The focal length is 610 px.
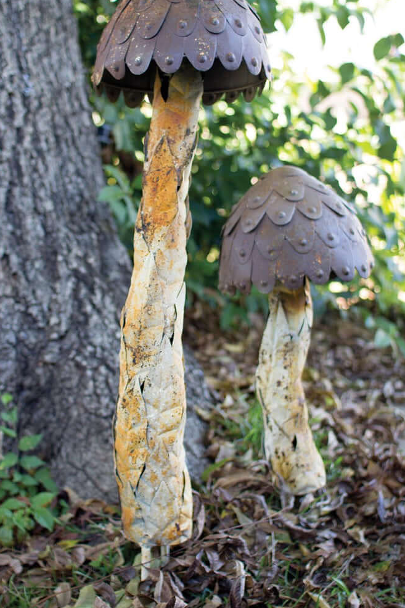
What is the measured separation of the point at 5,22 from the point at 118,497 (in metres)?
1.93

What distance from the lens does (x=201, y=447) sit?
8.64ft

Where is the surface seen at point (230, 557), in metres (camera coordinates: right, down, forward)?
(0.10, 0.86, 2.12)

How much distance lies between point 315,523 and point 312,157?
6.42ft

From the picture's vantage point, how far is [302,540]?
2.23 meters

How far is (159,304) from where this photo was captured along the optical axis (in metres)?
1.81

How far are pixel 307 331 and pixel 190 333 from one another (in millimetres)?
1684

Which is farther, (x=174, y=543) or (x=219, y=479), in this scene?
(x=219, y=479)

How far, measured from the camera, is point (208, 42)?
1560mm

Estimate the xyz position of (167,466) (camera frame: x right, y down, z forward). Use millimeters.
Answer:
(-108, 498, 1914)

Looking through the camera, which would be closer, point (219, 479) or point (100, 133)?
point (219, 479)

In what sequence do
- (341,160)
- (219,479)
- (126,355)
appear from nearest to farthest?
(126,355) → (219,479) → (341,160)

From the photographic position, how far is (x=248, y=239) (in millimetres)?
1999

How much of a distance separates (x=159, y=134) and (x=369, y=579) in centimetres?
160

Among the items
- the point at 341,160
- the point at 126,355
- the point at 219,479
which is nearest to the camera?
the point at 126,355

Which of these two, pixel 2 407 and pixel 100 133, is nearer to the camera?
pixel 2 407

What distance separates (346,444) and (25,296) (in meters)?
1.56

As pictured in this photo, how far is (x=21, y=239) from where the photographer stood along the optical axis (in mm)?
2445

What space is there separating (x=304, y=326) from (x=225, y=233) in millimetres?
439

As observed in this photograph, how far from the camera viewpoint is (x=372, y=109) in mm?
3090

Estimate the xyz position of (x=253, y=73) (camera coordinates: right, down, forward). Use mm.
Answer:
(142, -645, 1676)

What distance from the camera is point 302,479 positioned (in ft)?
7.58

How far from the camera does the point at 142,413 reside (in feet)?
6.12
